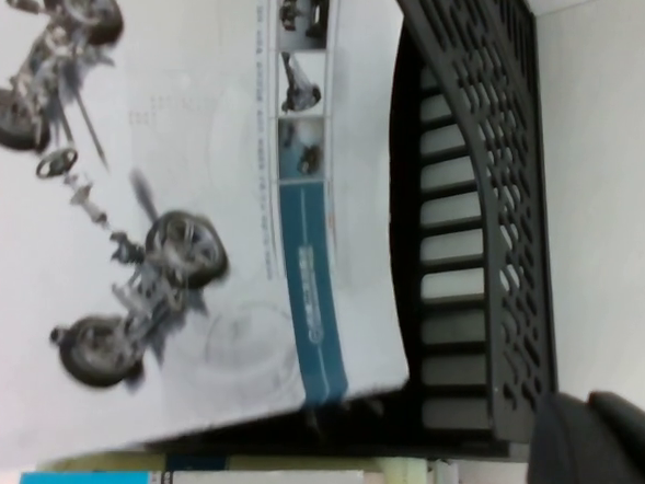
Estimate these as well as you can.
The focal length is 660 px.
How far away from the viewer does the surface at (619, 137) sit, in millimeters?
It's 374mm away.
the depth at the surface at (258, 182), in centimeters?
28.1cm, roughly.
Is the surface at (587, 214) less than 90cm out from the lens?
yep
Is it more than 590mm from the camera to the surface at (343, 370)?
nope
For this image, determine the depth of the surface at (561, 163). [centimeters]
38.7cm, roughly.
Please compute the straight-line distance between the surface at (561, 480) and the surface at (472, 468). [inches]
Estimated: 11.3in.
